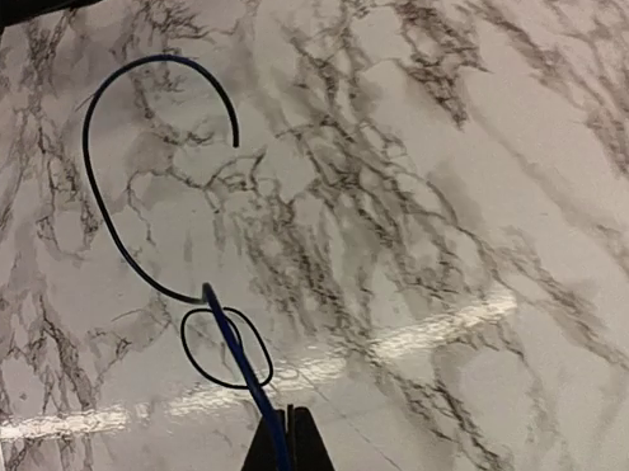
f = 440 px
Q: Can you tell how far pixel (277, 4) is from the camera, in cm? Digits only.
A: 32.6
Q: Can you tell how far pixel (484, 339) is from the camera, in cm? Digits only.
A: 23.8
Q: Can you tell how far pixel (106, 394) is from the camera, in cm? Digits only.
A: 24.8
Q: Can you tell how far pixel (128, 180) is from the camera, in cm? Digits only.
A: 29.1
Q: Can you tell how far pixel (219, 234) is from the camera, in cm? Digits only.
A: 27.2
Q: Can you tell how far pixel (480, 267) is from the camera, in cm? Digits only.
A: 25.0
